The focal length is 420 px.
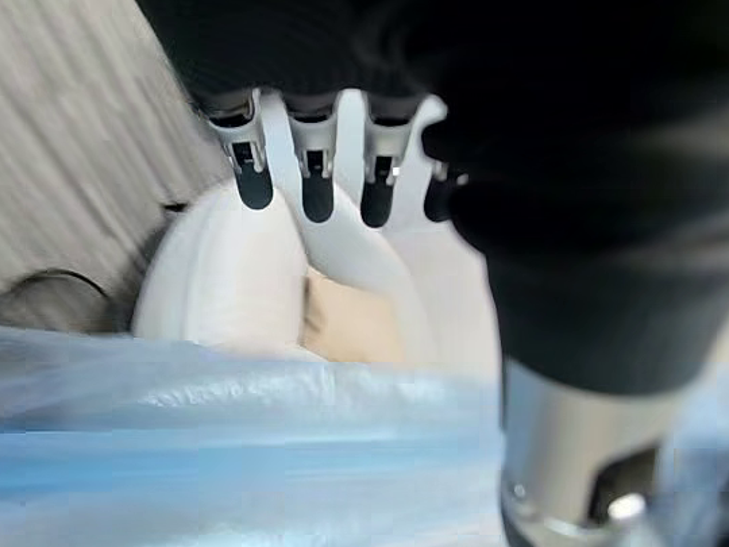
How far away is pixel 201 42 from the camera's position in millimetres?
75

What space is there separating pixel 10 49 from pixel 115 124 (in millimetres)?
239

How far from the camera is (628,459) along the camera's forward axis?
7.0 centimetres

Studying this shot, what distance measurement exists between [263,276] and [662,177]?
79.0 centimetres

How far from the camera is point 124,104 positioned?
3.596ft

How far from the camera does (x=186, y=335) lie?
0.739 m

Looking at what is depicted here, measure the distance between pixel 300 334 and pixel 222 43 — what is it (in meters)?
0.815

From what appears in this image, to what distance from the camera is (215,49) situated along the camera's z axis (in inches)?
3.00

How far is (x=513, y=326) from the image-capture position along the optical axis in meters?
0.070

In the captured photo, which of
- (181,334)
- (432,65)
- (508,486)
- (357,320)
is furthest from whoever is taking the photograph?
(357,320)

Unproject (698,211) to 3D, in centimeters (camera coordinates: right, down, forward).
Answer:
(4.1, -0.8, 5.1)

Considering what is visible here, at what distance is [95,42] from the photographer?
1051 millimetres

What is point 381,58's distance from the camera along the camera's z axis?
69mm

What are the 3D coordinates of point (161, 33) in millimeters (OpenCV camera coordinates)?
(-36, -43, 78)

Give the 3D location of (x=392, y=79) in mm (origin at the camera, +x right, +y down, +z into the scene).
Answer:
(5, -34, 74)

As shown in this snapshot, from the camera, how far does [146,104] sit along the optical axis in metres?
1.175

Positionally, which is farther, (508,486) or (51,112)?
(51,112)

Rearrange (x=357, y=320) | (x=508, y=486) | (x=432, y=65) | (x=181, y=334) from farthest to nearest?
(x=357, y=320) → (x=181, y=334) → (x=508, y=486) → (x=432, y=65)

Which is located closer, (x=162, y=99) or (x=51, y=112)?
(x=51, y=112)

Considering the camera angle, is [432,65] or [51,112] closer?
[432,65]

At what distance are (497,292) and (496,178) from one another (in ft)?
0.063

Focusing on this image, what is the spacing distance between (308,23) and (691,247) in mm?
65
